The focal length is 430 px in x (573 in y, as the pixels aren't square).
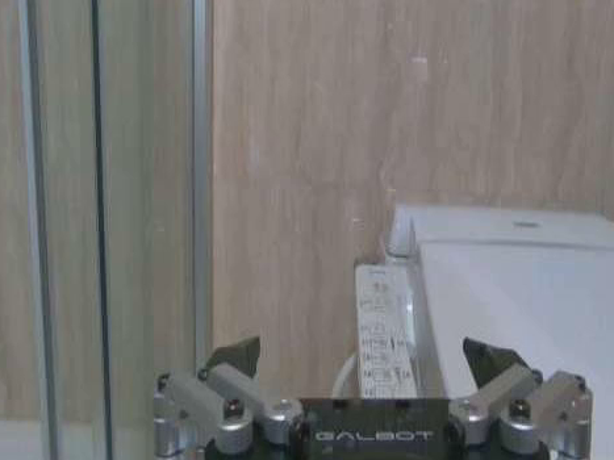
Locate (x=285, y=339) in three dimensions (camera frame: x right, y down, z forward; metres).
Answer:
(-0.044, 0.185, 0.982)

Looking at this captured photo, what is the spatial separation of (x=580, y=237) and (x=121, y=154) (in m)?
0.71

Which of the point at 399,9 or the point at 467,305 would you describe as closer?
the point at 467,305

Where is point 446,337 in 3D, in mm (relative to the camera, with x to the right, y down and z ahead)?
(172, 99, 516)

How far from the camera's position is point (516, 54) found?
0.89 meters

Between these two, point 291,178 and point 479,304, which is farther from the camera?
point 291,178

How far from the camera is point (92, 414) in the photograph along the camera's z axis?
1.959 feet

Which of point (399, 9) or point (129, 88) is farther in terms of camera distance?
point (399, 9)

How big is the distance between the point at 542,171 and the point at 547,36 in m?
0.22

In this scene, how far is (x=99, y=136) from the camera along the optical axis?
568 mm

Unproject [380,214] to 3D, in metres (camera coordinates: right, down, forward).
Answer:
(0.167, -0.026, 0.952)

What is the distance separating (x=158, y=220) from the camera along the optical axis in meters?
0.81

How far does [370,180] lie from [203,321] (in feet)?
1.43

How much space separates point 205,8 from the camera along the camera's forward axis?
88.5 centimetres

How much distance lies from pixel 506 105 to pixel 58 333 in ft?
2.87

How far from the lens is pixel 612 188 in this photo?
2.990ft

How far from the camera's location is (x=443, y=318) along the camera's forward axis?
0.54 metres

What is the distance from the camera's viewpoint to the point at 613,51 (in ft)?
2.87

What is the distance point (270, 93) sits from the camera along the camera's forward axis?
92.9cm

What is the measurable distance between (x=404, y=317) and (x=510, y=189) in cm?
47.3

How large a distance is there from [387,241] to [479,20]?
0.42 m

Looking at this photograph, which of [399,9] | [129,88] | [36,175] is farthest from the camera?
[399,9]

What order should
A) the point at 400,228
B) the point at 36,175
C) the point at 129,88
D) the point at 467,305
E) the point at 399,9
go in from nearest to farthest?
the point at 36,175 < the point at 467,305 < the point at 129,88 < the point at 400,228 < the point at 399,9
